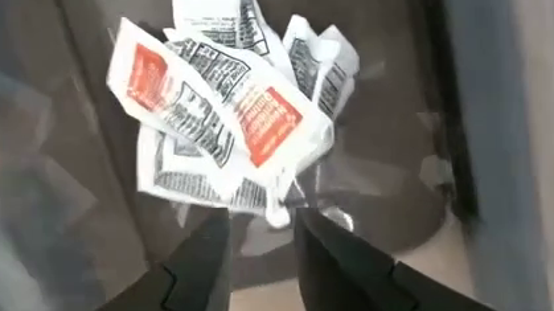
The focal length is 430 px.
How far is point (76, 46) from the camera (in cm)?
15.5
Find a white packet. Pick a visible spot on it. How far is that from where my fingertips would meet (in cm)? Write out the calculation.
Where the fingertips would meet: pixel (272, 231), depth ~ 10.9 cm
White packet: pixel (160, 89), depth ~ 14.2 cm
Ahead = object depth - fingertip depth = 14.2 - 10.9 = 3.3 cm
Right of the fingertips ~ -3.3 cm
Down from the fingertips ~ -4.1 cm
Total distance = sqrt(ahead**2 + right**2 + down**2) = sqrt(3.3**2 + (-3.3)**2 + (-4.1)**2) = 6.2 cm
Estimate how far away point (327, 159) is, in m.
0.158
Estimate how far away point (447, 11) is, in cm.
13.0
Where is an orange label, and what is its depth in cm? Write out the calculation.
Location: (269, 118)
Edges: (246, 141), (283, 100)
Size in the image = sqrt((283 - 246)**2 + (141 - 100)**2) = 55 px
Actual size ~ 1.8 cm
Depth = focal length * actual size / size in the image = 430 * 1.8 / 55 = 14.1 cm
